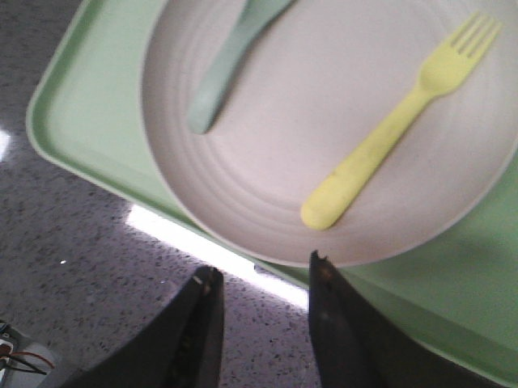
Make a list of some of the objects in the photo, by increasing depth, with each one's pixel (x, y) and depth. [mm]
green tray: [456, 293], 236 mm
yellow fork: [450, 64], 243 mm
grey-green plastic utensil: [209, 98], 256 mm
white plate: [323, 75], 259 mm

